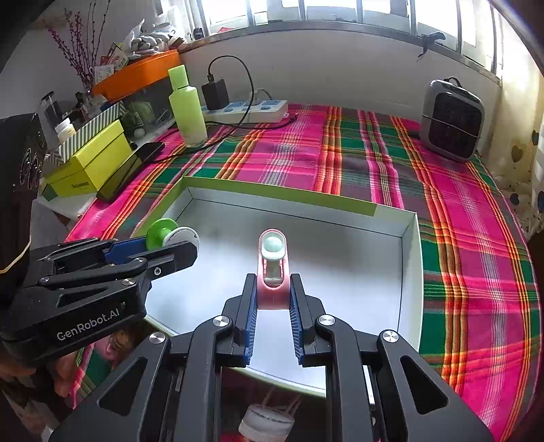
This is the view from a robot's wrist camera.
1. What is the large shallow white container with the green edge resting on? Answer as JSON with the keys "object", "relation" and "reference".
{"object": "white container", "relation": "on", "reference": "multicoloured striped cloth"}
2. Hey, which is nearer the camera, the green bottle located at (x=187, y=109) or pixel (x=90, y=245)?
pixel (x=90, y=245)
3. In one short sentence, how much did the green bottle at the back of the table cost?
I can't tell the bottle's price from the photo.
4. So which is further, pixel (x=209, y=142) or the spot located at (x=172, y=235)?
pixel (x=209, y=142)
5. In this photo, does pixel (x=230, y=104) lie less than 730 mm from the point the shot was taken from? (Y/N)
Y
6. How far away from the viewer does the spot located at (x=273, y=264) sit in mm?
120 mm
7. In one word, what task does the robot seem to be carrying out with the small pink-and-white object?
Pick-and-place
